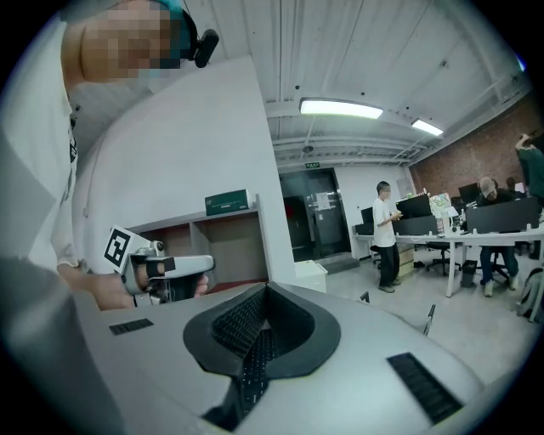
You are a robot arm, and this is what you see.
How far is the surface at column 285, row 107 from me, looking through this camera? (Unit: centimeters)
148.6

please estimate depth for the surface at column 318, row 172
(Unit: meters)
3.110

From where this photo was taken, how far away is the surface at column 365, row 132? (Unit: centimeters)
196.3

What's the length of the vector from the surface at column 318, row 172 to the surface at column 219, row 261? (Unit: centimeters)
324.3

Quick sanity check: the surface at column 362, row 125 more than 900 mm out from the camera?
Yes.

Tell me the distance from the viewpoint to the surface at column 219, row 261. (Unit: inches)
21.0

